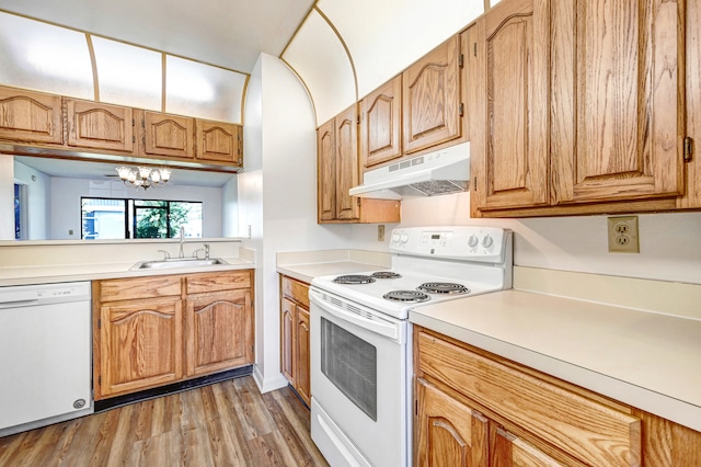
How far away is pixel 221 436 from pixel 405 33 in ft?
8.13

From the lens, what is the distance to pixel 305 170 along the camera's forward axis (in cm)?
251

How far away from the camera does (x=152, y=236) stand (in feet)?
9.02

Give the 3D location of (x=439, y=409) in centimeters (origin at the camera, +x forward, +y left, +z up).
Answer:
(99, -29, -57)

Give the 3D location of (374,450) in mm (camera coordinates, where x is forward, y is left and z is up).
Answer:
(1200, -92, -849)

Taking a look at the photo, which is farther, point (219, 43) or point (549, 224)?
point (219, 43)

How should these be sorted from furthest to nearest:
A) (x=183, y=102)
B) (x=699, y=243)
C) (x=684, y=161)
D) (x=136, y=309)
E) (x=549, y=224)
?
(x=183, y=102) > (x=136, y=309) > (x=549, y=224) > (x=699, y=243) > (x=684, y=161)

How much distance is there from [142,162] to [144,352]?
156 centimetres

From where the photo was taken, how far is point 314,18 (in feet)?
6.50

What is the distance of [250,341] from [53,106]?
2197 mm

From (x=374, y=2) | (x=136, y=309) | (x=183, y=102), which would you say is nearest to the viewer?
(x=374, y=2)

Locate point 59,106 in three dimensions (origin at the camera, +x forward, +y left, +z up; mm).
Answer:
(2156, 2051, 892)

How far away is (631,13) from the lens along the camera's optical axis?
2.61ft

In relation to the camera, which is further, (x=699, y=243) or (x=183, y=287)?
(x=183, y=287)

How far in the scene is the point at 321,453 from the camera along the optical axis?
5.39 ft

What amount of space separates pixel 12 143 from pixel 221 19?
162 centimetres

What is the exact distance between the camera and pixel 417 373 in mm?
1079

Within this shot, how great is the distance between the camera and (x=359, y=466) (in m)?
1.29

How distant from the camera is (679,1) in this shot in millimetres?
717

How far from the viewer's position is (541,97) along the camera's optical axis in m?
1.01

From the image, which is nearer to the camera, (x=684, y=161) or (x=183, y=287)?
(x=684, y=161)

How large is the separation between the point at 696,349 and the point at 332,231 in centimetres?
216

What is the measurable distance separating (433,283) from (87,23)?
2.79 metres
